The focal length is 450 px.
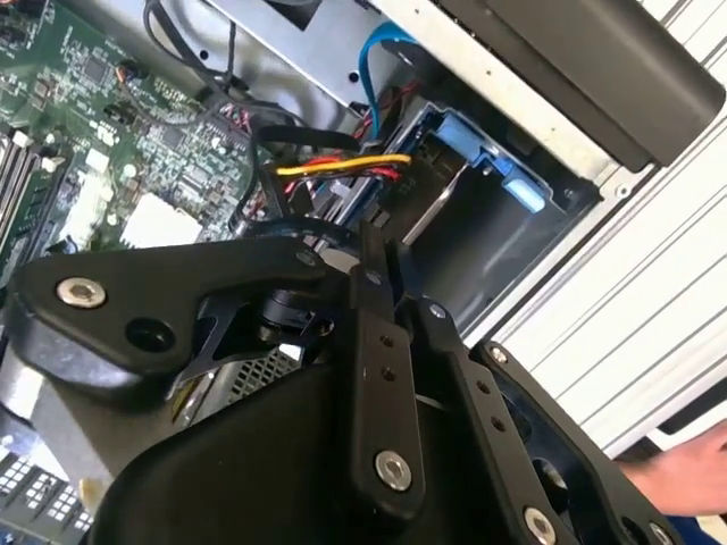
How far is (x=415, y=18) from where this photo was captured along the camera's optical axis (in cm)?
13.3

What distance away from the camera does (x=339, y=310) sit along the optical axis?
4.25 inches

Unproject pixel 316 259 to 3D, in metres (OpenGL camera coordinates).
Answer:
(-0.012, 0.003, -0.113)

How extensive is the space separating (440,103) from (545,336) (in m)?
0.28

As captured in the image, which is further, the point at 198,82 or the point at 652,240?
the point at 652,240

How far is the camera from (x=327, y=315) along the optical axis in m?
0.11

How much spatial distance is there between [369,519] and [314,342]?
0.183 feet

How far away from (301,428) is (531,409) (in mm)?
57

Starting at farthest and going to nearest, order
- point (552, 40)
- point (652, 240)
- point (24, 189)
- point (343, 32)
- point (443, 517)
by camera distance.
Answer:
point (652, 240), point (24, 189), point (343, 32), point (552, 40), point (443, 517)

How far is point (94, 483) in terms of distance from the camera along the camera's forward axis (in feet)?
0.20

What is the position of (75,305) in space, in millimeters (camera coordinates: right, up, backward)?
(-43, -5, -66)

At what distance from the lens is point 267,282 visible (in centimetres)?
9.7

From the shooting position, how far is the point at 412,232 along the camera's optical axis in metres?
0.18

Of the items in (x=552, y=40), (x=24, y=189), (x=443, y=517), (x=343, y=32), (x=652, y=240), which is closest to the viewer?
(x=443, y=517)

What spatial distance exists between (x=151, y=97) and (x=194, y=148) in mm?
40

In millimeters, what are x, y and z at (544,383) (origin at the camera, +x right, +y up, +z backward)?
(160, -98, -394)

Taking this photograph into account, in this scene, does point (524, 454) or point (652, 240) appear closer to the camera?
point (524, 454)

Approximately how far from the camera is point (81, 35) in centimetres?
27.6

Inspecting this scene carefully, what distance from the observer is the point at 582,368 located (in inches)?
15.23

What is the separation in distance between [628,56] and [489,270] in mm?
97

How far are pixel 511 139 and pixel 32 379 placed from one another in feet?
0.49

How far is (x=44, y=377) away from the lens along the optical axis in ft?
0.21

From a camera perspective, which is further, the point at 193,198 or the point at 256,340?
the point at 193,198
